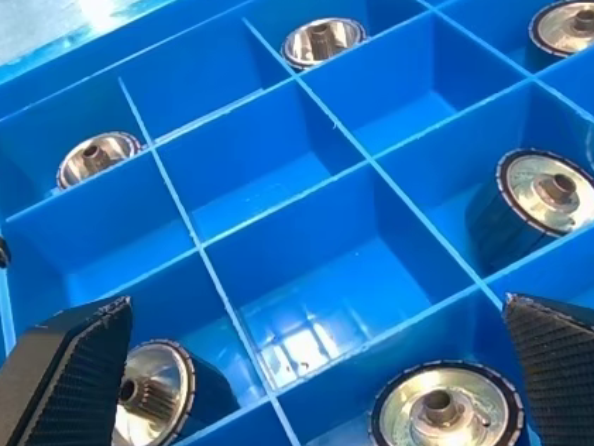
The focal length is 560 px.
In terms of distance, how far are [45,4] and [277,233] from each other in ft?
0.955

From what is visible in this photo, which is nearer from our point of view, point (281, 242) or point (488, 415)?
point (488, 415)

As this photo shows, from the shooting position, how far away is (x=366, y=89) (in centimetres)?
20.4

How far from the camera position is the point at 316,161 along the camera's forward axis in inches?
8.15

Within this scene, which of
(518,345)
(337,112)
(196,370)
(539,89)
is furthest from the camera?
(337,112)

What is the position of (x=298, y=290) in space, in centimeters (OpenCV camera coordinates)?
(0.0, 2.1, 17.7)

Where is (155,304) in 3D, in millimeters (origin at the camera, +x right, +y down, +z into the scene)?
(-40, 23, 155)

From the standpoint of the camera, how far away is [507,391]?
0.119m

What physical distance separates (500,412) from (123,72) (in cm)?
17.0

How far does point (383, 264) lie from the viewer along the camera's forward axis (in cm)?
17.6

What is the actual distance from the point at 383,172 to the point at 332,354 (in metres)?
0.054

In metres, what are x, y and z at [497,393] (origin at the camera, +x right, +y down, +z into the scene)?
(0.042, 0.036, 0.119)

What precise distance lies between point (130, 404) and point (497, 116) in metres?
0.130

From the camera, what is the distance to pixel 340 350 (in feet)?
0.534

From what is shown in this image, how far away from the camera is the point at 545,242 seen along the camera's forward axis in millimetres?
147

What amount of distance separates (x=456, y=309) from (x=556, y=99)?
73mm

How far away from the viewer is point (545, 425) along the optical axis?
0.301 ft

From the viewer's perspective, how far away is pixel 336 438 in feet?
0.475

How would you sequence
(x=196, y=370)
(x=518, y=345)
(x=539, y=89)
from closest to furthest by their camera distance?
(x=518, y=345) < (x=196, y=370) < (x=539, y=89)

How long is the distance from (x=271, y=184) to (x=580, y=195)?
99mm

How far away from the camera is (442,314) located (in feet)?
0.422

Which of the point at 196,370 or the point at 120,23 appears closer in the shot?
the point at 196,370

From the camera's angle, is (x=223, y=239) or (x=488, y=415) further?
(x=223, y=239)
